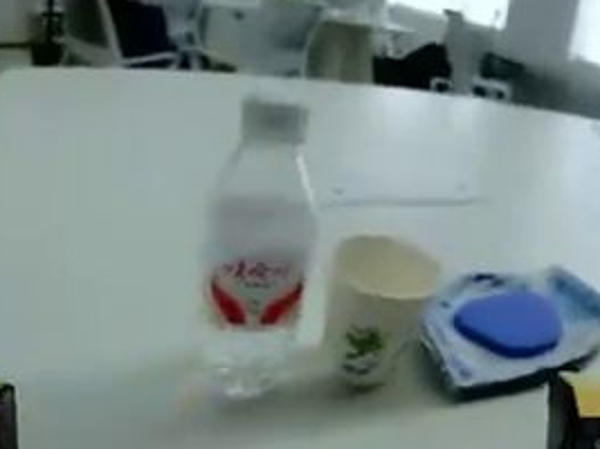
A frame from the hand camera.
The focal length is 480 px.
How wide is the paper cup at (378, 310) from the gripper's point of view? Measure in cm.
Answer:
about 5.2 cm
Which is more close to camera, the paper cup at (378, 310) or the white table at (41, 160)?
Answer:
the paper cup
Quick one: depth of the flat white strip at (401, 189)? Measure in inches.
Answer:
about 23.1 in
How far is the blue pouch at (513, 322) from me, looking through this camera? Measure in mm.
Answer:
about 344 mm
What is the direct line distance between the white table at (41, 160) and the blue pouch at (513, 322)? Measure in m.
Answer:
about 0.524 m
